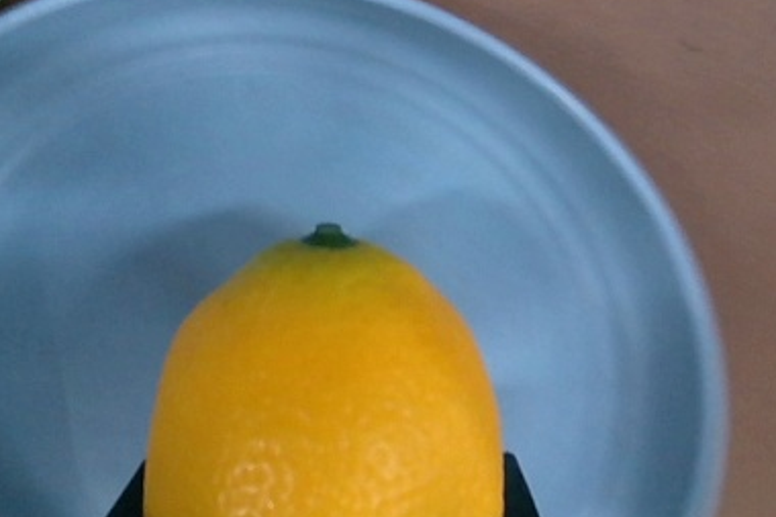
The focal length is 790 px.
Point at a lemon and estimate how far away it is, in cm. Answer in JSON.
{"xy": [323, 473], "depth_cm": 11.2}
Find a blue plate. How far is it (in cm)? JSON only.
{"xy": [15, 238], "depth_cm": 17.3}
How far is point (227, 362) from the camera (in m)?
0.123
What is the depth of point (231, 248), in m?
0.174
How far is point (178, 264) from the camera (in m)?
0.175
